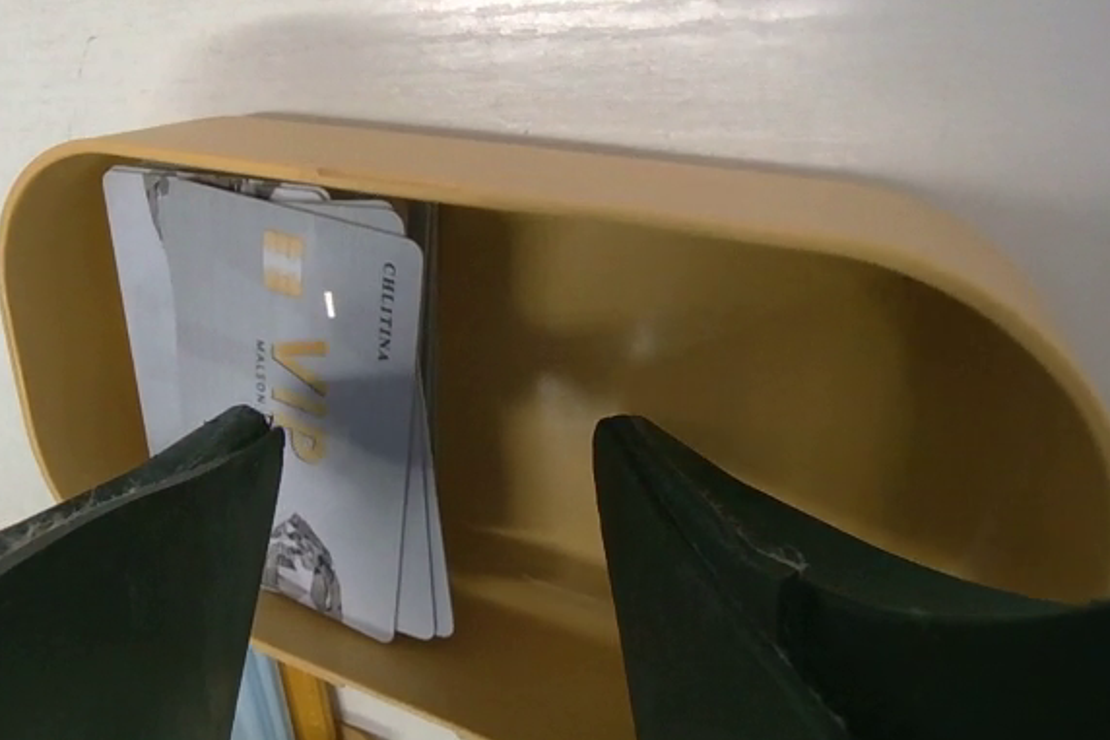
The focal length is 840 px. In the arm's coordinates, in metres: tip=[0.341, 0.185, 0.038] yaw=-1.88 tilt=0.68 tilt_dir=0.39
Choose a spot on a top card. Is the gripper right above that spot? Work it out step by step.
Top card: at (301, 373)
Going straight down, the gripper lands at: (433, 433)
Gap right in the image ≈ -0.025 m
Gap up in the image ≈ 0.009 m
Image right, in the arm's axes = (cos(yaw), sin(yaw)) = (cos(-1.88), sin(-1.88)) = (-0.304, -0.953)
Image up, in the arm's axes = (-sin(yaw), cos(yaw)) = (0.953, -0.304)
Move = gap right * image right + gap up * image up = -0.025 * (-0.304, -0.953) + 0.009 * (0.953, -0.304) = (0.016, 0.021) m
Target = tip + move = (0.341, 0.185) + (0.016, 0.021) = (0.357, 0.206) m
Length of the move = sqrt(0.016^2 + 0.021^2) = 0.026 m
Lined up (within 0.02 m)? 0.026 >= 0.02, so no
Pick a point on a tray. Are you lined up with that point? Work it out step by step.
Tray: at (563, 189)
Going straight down, the gripper lands at: (433, 433)
Gap right in the image ≈ 0.024 m
Gap up in the image ≈ 0.047 m
Image right, in the arm's axes = (cos(yaw), sin(yaw)) = (cos(-1.88), sin(-1.88)) = (-0.304, -0.953)
Image up, in the arm's axes = (-sin(yaw), cos(yaw)) = (0.953, -0.304)
Move = gap right * image right + gap up * image up = 0.024 * (-0.304, -0.953) + 0.047 * (0.953, -0.304) = (0.037, -0.037) m
Target = tip + move = (0.341, 0.185) + (0.037, -0.037) = (0.378, 0.148) m
Length of the move = sqrt(0.037^2 + (-0.037)^2) = 0.052 m
Lined up (within 0.02 m)? 0.052 >= 0.02, so no
